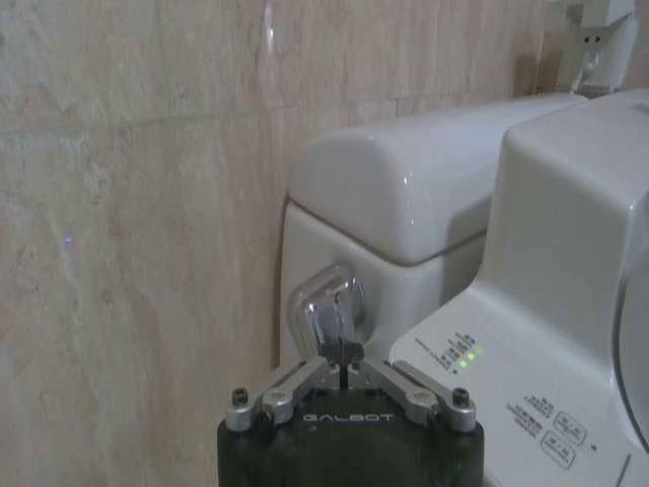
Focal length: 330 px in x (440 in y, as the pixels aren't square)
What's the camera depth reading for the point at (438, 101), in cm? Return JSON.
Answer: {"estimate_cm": 49.4}
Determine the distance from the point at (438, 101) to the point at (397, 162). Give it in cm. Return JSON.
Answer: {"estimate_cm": 30.6}
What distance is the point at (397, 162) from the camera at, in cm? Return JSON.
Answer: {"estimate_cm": 23.7}
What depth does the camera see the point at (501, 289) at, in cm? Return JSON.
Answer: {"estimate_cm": 21.2}
